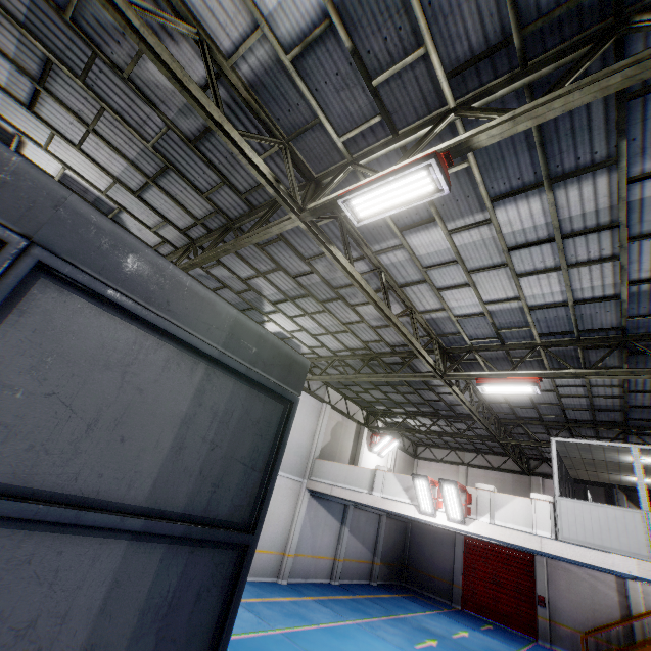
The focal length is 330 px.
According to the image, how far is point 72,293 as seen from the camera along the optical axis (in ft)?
5.52

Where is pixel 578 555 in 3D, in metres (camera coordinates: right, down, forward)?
(7.15, 6.50, 9.23)

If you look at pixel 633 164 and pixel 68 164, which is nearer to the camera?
pixel 633 164

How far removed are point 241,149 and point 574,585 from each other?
2497 centimetres

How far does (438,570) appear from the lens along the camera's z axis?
2093 cm

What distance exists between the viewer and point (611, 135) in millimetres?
4869

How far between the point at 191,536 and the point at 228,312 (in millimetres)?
1413

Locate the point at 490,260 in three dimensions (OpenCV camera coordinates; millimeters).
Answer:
(3795, -1506, 7557)

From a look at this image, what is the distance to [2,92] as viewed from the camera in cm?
680

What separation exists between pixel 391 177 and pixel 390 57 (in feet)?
5.78

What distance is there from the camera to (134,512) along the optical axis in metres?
1.79

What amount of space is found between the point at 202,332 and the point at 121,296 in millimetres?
521

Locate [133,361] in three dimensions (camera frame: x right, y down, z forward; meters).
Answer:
(-1.10, 0.21, 1.87)

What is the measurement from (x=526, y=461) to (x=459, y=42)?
75.9 feet

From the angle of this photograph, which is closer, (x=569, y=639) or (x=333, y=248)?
(x=333, y=248)

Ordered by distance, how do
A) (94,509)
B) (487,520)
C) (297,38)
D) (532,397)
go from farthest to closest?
1. (532,397)
2. (487,520)
3. (297,38)
4. (94,509)

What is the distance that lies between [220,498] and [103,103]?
7872mm

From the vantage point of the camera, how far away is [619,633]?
15.6 metres

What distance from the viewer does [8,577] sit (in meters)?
1.39

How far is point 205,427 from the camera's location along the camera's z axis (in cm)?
216

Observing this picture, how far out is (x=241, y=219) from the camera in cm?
818

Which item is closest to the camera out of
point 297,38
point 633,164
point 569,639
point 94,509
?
point 94,509

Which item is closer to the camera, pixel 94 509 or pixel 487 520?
pixel 94 509
